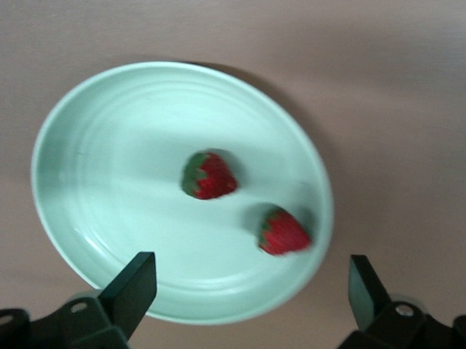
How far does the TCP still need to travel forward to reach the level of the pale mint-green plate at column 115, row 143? 6.5 cm
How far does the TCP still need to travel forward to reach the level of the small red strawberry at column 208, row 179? 3.8 cm
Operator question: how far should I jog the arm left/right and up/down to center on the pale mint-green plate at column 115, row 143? 9.8 cm left; 6.1 cm up
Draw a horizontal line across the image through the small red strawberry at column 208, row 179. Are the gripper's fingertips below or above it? Below
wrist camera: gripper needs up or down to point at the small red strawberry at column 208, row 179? Up
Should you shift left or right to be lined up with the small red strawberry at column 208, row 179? Left
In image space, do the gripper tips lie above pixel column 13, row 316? Yes
